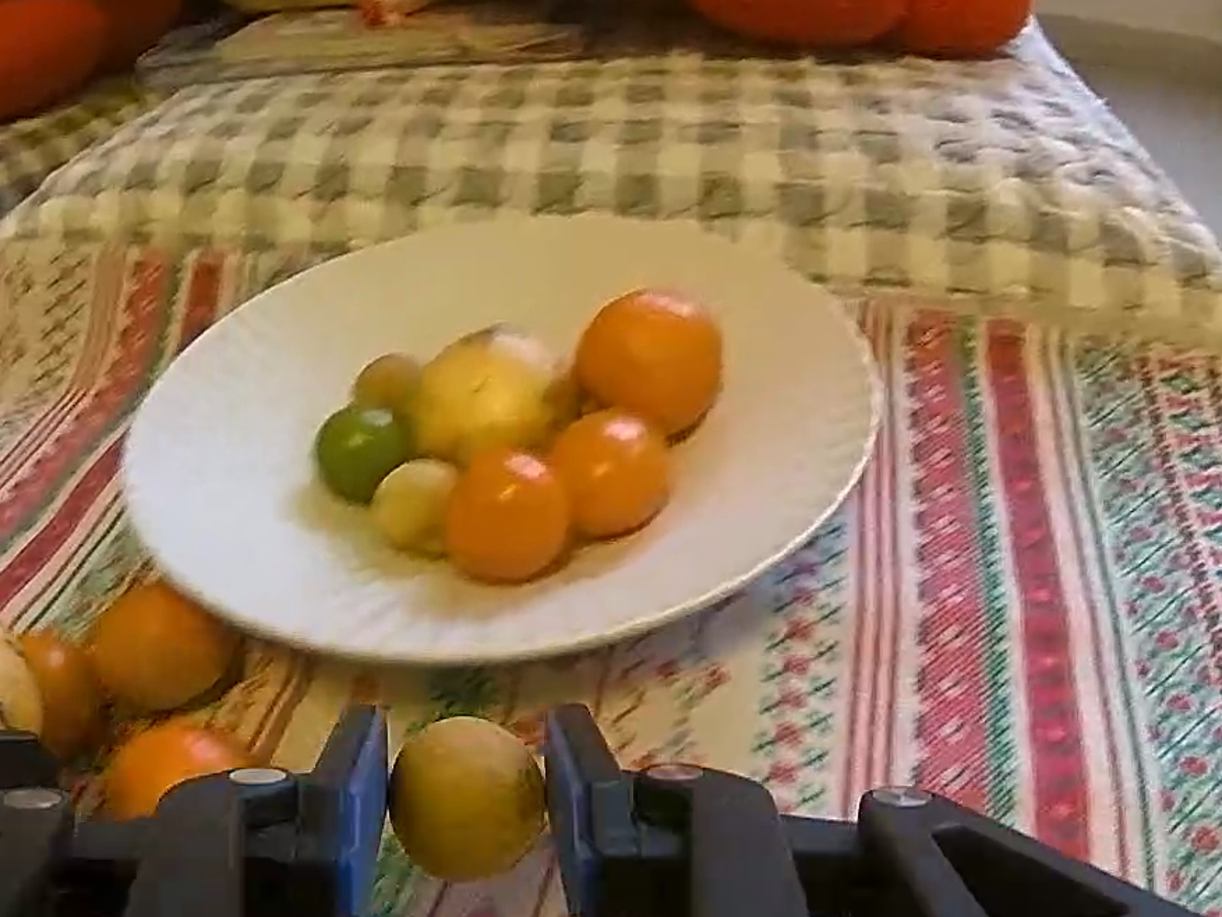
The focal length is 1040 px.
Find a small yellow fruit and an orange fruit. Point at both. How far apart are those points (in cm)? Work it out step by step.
Small yellow fruit: pixel (468, 808), depth: about 12.9 cm
Orange fruit: pixel (646, 355), depth: about 28.5 cm
Offset across the image: about 9.3 cm
Depth offset = 28.5 - 12.9 = 15.6 cm
Straight-line distance = sqrt(offset across the image^2 + depth offset^2) = sqrt(9.3^2 + 15.6^2) = 18.2 cm
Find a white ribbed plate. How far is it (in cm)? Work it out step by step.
Pixel: (235, 518)
Opposite edges: (125, 473), (878, 408)
Span in the image = sqrt((878 - 125)^2 + (473 - 408)^2) = 756 px
Physical span: about 20.8 cm
Depth = focal length * physical span / span in the image = 1040 * 20.8 / 756 = 28.6 cm
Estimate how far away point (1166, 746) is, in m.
0.21
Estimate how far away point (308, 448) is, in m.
0.32
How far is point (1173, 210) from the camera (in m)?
0.33
